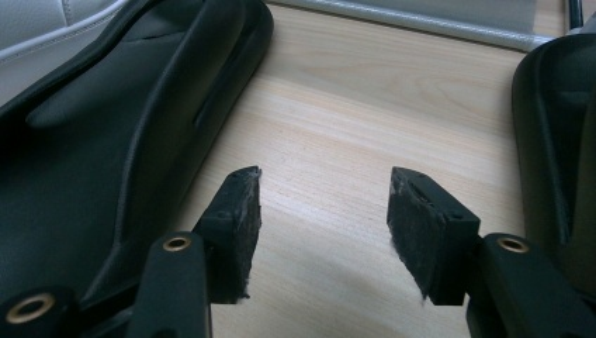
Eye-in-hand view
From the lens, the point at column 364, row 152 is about 162 millimeters away.
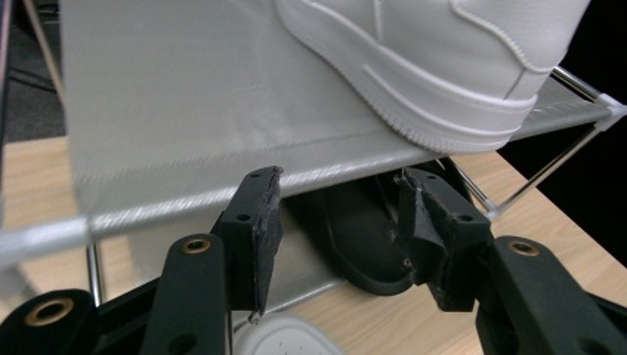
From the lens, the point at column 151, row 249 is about 297 millimeters away.
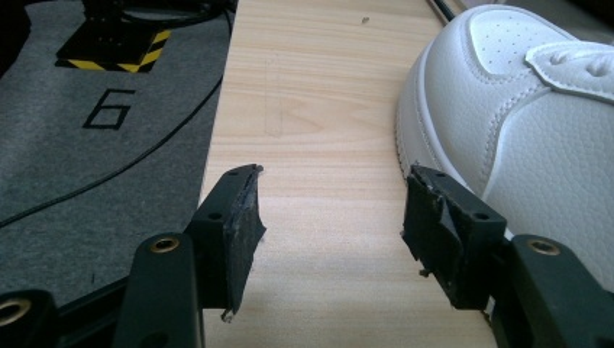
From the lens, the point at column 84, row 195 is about 863 millimeters away.
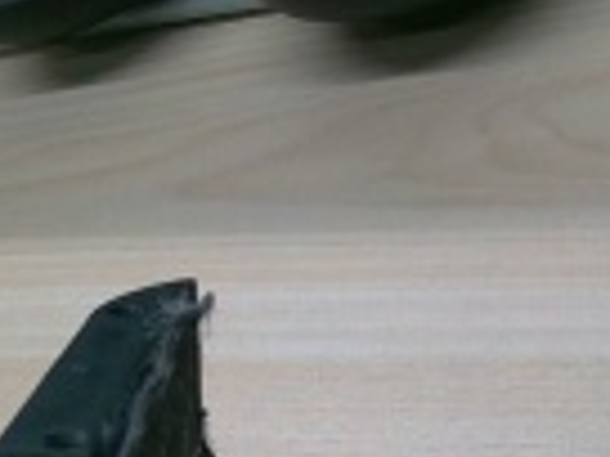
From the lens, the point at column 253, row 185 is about 233 millimeters away.
